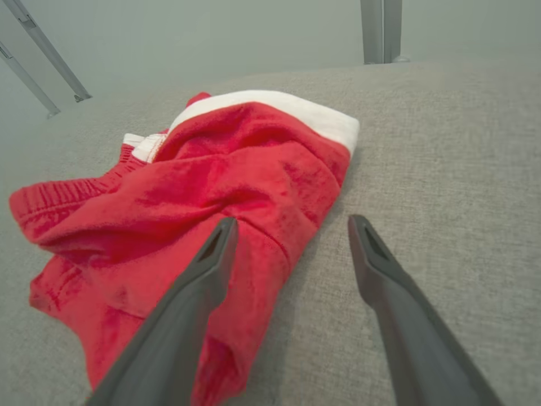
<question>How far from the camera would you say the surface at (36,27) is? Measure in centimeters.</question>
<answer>around 83.8 cm</answer>
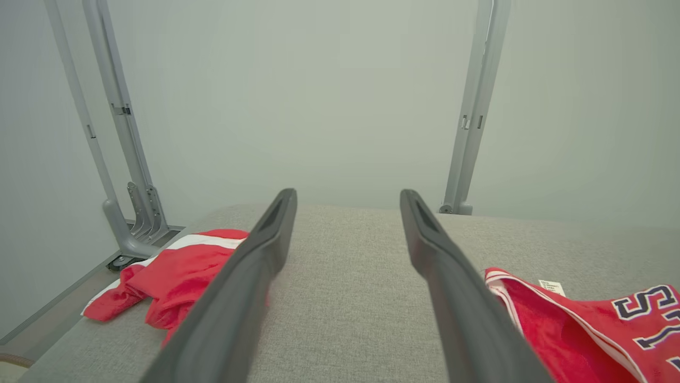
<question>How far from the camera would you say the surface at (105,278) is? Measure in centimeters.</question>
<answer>around 75.2 cm</answer>
